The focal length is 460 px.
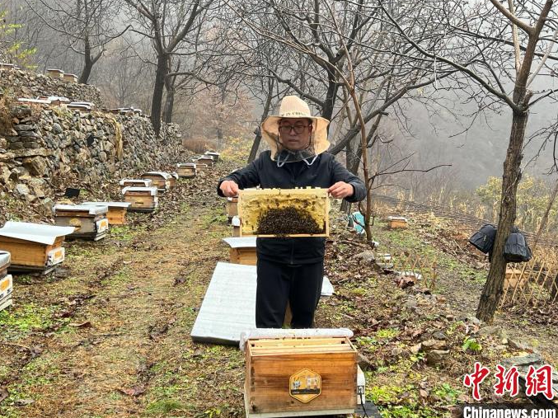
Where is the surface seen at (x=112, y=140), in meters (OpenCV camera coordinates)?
(-4.79, -1.97, 13.25)

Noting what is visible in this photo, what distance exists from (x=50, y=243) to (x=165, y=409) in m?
3.15

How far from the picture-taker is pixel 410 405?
3146 mm

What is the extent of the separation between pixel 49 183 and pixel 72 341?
19.9 feet

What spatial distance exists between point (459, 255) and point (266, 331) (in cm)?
1358

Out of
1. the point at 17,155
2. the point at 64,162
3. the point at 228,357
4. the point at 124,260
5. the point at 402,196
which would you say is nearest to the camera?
the point at 228,357

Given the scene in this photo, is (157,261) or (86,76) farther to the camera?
(86,76)

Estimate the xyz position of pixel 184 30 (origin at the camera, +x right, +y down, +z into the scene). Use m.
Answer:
(-3.59, -6.74, 17.42)

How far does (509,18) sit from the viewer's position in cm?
515

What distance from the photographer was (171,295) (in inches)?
223

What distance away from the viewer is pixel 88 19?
17050 millimetres

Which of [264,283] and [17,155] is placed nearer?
[264,283]

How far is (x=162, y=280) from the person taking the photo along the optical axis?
6.29 meters

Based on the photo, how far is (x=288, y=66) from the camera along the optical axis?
11827 millimetres

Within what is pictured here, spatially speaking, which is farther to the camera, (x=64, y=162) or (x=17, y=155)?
(x=64, y=162)

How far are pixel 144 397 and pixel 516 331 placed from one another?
22.5 feet

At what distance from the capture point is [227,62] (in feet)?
36.6

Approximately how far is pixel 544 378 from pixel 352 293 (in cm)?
259

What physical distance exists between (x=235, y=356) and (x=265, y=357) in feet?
5.44

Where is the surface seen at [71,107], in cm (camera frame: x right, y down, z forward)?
(-549, -268, 1219)

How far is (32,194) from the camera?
27.4ft

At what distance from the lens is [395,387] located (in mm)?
3357

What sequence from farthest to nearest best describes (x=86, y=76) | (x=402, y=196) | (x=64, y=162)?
(x=402, y=196) > (x=86, y=76) > (x=64, y=162)
